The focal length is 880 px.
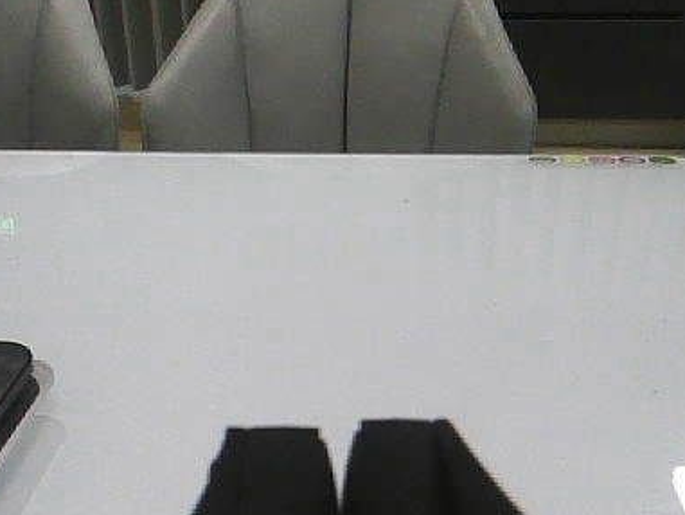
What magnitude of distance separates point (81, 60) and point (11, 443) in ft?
2.463

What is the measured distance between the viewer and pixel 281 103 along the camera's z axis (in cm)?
113.9

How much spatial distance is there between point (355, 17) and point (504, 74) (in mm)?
229

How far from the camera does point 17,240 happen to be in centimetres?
68.1

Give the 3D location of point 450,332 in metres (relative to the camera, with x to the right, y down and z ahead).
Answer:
(0.066, 0.046, 0.547)

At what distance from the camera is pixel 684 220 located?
0.712 m

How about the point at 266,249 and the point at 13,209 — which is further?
the point at 13,209

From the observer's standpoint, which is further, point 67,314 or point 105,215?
point 105,215

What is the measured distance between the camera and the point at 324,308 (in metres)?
0.574

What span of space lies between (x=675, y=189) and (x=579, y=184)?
0.079 meters

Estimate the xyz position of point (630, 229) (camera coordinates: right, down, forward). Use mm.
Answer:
(223, -22, 697)

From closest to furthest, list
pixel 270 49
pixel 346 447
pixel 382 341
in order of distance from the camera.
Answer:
1. pixel 346 447
2. pixel 382 341
3. pixel 270 49

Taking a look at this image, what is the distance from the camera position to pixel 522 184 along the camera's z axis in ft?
2.601

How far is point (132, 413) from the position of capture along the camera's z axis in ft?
1.525

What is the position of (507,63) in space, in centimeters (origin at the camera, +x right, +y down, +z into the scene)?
(19.0, -22.3, 102.6)

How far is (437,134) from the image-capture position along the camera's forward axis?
109.7 cm

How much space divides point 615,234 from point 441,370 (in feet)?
0.815

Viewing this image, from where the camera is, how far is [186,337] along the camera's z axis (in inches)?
21.21

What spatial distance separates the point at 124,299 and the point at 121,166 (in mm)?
293

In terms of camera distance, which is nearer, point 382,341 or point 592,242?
point 382,341

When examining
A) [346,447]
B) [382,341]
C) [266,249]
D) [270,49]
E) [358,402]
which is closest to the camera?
[346,447]

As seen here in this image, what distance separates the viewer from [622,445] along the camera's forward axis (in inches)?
17.44
